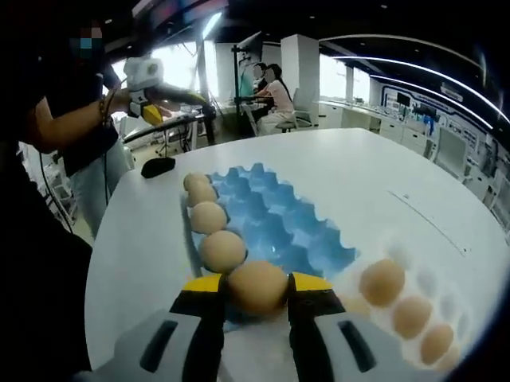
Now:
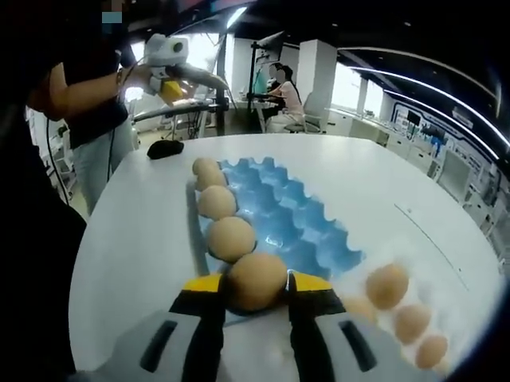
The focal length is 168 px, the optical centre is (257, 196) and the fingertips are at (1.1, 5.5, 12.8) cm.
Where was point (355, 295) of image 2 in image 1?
[349, 294]
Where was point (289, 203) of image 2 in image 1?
[278, 209]
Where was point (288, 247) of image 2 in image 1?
[279, 254]
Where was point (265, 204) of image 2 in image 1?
[255, 212]
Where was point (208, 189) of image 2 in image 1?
[198, 205]
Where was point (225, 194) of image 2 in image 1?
[214, 208]
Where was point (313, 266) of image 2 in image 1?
[307, 268]
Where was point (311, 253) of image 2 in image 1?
[302, 257]
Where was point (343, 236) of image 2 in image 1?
[336, 235]
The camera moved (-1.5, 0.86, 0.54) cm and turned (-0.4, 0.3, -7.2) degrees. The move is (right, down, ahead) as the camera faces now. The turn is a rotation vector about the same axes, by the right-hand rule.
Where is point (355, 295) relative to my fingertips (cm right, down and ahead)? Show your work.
In image 1: (349, 294)
Lens distortion: too large to triangulate
Estimated depth ≈ 10.2 cm
Right of the camera ≈ 8.0 cm
Down from the camera ≈ 8.1 cm
Offset = (right, down, depth) - fingertips = (8.0, 8.1, 10.2) - (1.1, 5.5, 12.8) = (6.9, 2.6, -2.6) cm
Between the fingers? no
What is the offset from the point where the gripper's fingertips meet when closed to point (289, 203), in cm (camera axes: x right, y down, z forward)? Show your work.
In image 1: (278, 209)
Lens distortion: small
With the camera's turn undone = (278, 209) rotated by (0.4, -0.3, 7.2) degrees = (275, 210)
Shift in x = 275 - 289 = -14 px
Pixels from centre = 275 - 257 = 18 px
Depth = (focal length · move right - pixels from centre · move ahead) / shift = (168 · (-1.5) - 18 · 0.54) / (-14) = (-252 - 9.72) / (-14) = -261.72 / (-14) = 18.7 cm
Right of the camera = (x - centre x) · depth / focal length = (289 - 257) · 18.7 / 168 = 3.6 cm
Down from the camera = (y - centre y) · depth / focal length = (203 - 196) · 18.7 / 168 = 0.8 cm
Offset = (right, down, depth) - fingertips = (3.6, 0.8, 18.7) - (1.1, 5.5, 12.8) = (2.5, -4.7, 5.9) cm
Between the fingers? no
